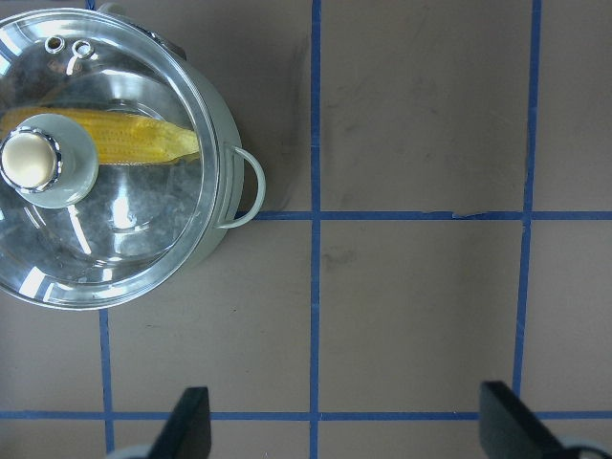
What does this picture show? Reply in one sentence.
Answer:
A light-coloured pot with a transparent lid sits on a tiled surface with blue lines, with a yellow corn cob visible through the lid and dark gripper fingers at the bottom edge.
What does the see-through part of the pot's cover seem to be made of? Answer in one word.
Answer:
Glass
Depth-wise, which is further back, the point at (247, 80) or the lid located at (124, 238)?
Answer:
The point at (247, 80)
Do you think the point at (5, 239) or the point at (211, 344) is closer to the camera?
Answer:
The point at (5, 239)
